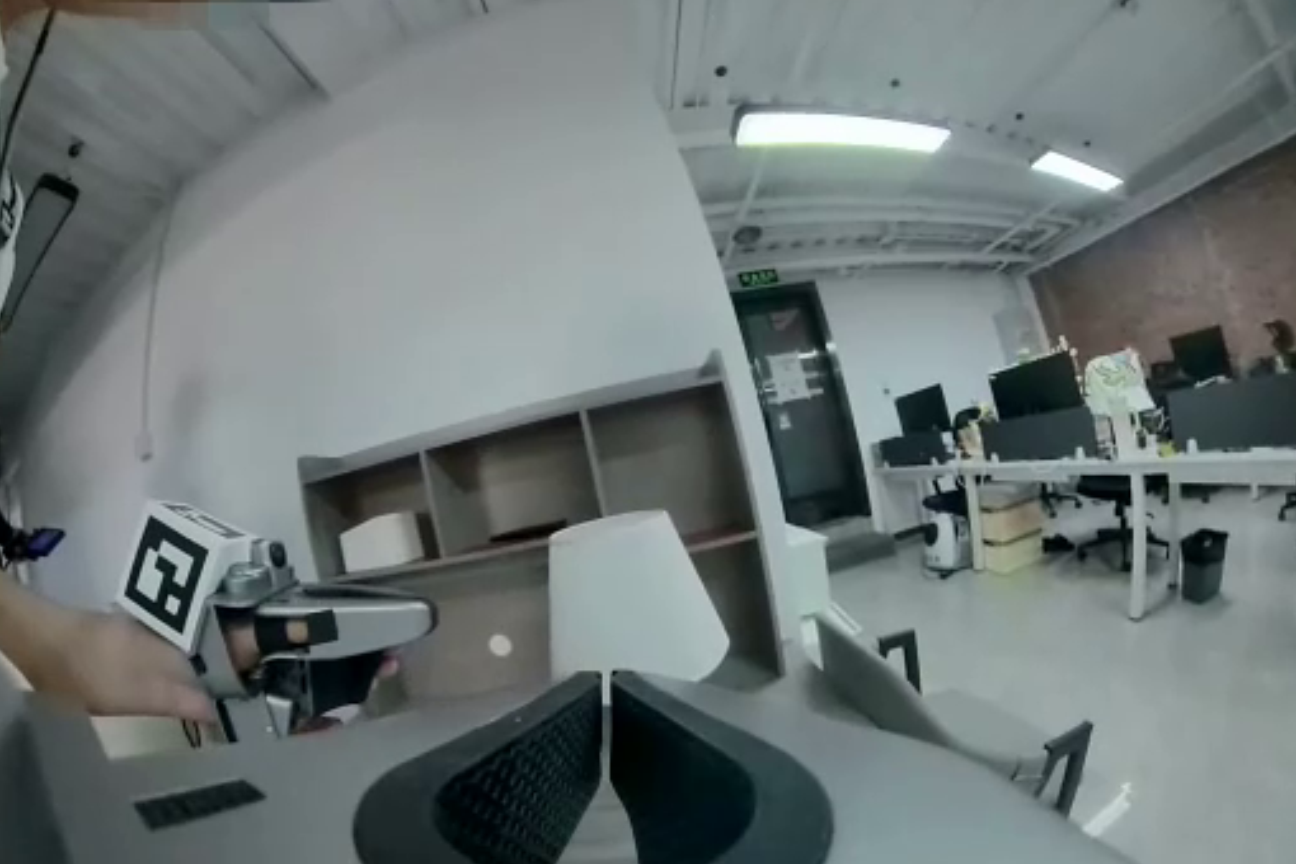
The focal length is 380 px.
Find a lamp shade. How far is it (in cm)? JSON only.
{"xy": [631, 600], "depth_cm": 39.2}
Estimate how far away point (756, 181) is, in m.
1.974
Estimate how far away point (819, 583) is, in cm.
119.7
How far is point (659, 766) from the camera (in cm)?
8.3
